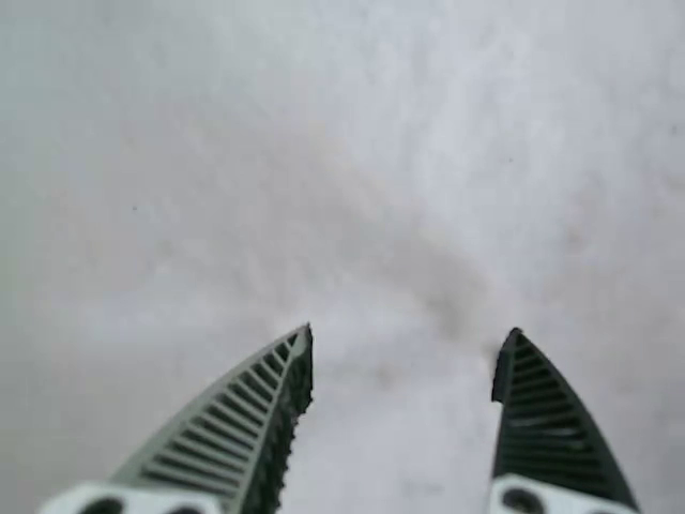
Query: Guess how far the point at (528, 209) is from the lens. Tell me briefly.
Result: About 0.127 meters from the camera.
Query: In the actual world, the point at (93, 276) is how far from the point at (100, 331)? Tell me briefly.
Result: Around 0.016 meters, point to point.
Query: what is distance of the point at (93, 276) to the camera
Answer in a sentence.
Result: It's about 0.136 meters away.
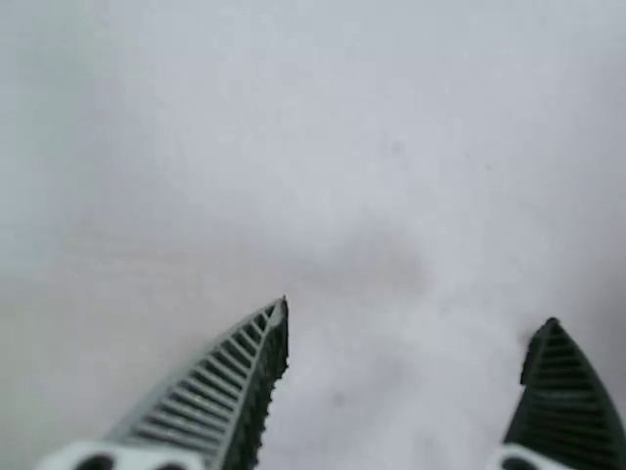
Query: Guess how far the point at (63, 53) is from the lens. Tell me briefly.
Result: About 0.174 meters from the camera.
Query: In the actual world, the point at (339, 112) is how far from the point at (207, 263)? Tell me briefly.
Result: Around 0.075 meters, point to point.
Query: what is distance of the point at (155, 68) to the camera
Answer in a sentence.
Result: It's about 0.171 meters away.
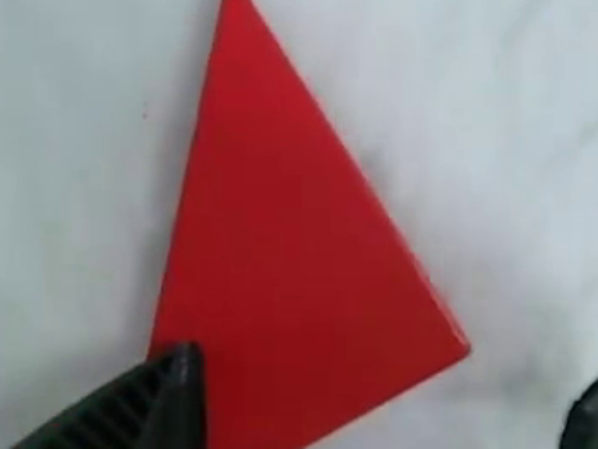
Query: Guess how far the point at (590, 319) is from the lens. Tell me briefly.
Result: About 0.136 meters from the camera.
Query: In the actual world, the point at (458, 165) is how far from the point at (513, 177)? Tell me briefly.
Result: Around 0.009 meters, point to point.
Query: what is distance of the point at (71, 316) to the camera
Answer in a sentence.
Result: It's about 0.140 meters away.
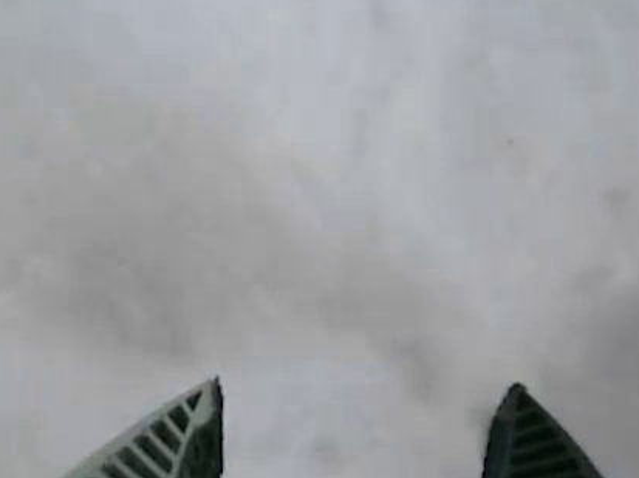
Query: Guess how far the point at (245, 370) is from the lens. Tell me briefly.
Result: About 0.134 meters from the camera.
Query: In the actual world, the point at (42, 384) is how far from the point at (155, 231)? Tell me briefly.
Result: Around 0.039 meters, point to point.
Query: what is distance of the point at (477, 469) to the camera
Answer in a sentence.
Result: It's about 0.138 meters away.
